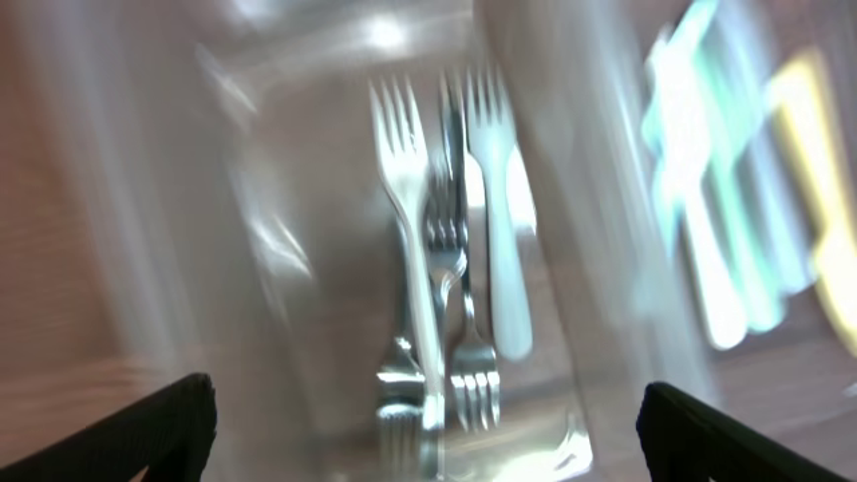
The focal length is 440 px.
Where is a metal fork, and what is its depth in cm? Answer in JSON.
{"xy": [403, 154], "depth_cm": 25.0}
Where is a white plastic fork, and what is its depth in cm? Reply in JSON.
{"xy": [492, 139], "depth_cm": 25.0}
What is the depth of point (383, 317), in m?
0.256
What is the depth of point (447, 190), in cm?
25.2
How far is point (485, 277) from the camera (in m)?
0.256
